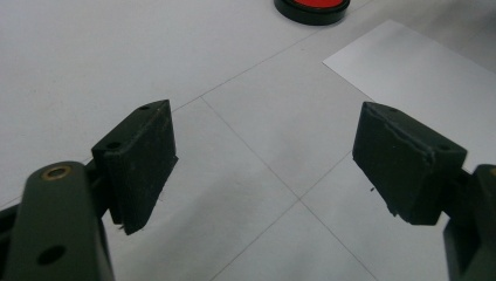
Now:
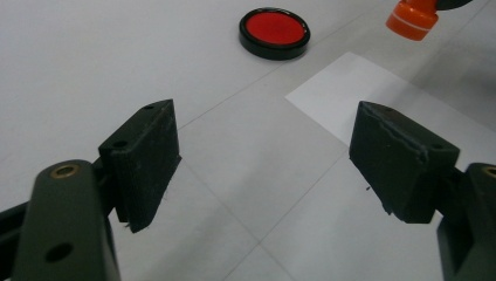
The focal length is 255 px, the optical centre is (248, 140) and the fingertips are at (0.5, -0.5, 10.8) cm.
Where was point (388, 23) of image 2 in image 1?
out of view
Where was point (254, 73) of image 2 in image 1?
[290, 37]
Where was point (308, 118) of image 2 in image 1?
[347, 83]
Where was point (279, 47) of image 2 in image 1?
[317, 10]
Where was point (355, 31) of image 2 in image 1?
out of view
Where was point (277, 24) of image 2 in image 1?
out of view
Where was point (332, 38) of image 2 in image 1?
[373, 4]
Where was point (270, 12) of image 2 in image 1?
out of view
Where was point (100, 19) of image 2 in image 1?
out of view
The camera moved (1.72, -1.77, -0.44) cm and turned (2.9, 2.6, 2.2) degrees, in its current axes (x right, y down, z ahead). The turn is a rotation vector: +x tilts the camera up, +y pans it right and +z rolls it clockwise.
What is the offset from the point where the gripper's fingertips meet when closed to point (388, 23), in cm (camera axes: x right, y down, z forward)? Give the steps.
Match in image 1: out of view, so can't triangulate
Depth by eye ~ 16.5 cm
Right of the camera ~ 9.2 cm
Down from the camera ~ -7.7 cm
From the fingertips = (right, down, depth) - fingertips = (9.2, -7.7, 16.5) - (0.5, -0.5, 10.8) = (8.7, -7.2, 5.7) cm
Between the fingers? no
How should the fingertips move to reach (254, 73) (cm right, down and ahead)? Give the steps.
Match in image 1: (290, 37)
Lens distortion: small
Corrected for the turn = (290, 37) rotated by (-2.9, -2.6, -2.2) degrees = (274, 51)
Disparity in y = 51 - 73 = -22 px
Pixels from centre = 51 - 140 = -89 px
Depth = (focal length * move down - pixels from centre * move ahead) / disparity = (255 * (-1.77) - (-89) * (-0.44)) / (-22) = (-451.35 - 39.16) / (-22) = -490.51 / (-22) = 22.3 cm
Right of the camera = (x - centre x) * depth / focal length = (254 - 248) * 22.3 / 255 = 0.5 cm
Down from the camera = (y - centre y) * depth / focal length = (73 - 140) * 22.3 / 255 = -5.9 cm
From the fingertips = (right, down, depth) - fingertips = (0.5, -5.9, 22.3) - (0.5, -0.5, 10.8) = (0.0, -5.4, 11.5) cm
Between the fingers? no
